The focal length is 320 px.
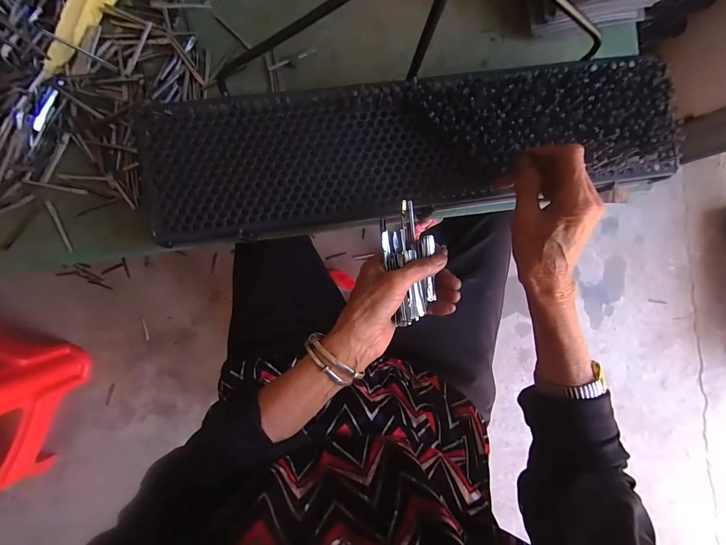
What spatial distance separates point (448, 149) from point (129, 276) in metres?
1.02

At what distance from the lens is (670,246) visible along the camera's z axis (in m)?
1.17

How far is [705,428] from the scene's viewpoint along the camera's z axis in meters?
1.16

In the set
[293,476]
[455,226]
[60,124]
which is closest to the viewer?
[293,476]

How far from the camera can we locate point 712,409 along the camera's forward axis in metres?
1.17

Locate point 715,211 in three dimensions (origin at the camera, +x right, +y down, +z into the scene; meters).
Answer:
(1.283, -0.223, 1.163)

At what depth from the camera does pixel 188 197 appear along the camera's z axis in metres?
0.35

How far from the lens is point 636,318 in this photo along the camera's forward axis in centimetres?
112.5

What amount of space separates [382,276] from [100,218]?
36.8cm

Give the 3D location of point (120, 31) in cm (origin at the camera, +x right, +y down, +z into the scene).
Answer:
(-30.0, -29.7, 39.5)

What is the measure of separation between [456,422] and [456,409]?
0.083ft

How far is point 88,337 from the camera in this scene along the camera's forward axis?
978 mm

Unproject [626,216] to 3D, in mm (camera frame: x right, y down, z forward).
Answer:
(976, -208, 1182)

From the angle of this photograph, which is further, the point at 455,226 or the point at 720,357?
the point at 720,357

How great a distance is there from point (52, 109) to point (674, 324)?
170.5 cm

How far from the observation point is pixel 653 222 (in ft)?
3.86

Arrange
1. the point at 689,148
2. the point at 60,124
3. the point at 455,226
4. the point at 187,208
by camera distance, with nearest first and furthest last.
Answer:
the point at 187,208 < the point at 60,124 < the point at 455,226 < the point at 689,148

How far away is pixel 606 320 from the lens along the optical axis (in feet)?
3.64

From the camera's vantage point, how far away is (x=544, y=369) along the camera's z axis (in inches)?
13.21

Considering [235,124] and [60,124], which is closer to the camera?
[235,124]

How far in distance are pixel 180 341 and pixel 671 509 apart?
174.6 centimetres

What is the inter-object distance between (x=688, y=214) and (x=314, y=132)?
5.063ft

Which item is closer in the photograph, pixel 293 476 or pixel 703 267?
pixel 293 476
